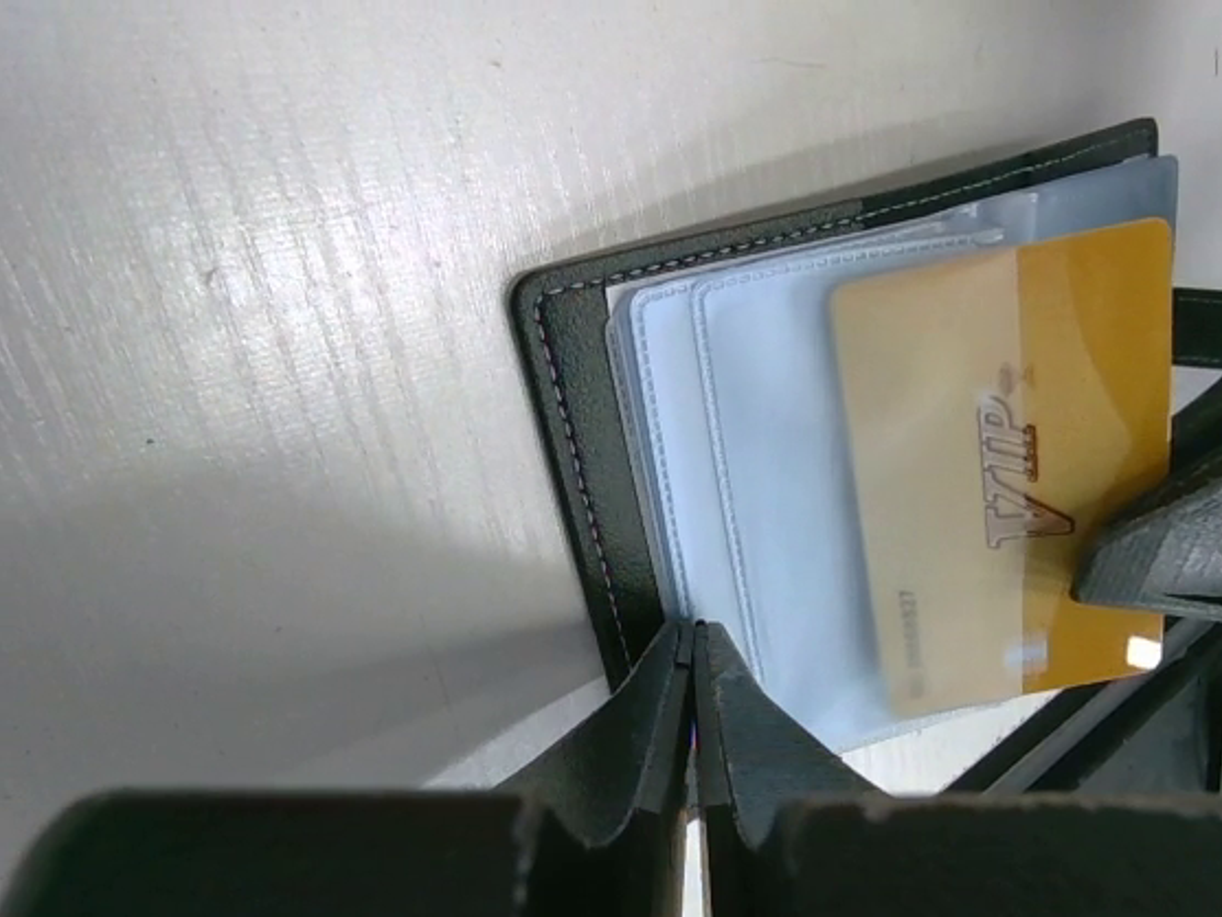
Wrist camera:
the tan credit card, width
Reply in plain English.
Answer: I'd put it at 5.4cm.
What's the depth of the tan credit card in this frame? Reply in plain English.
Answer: The depth is 14.4cm.
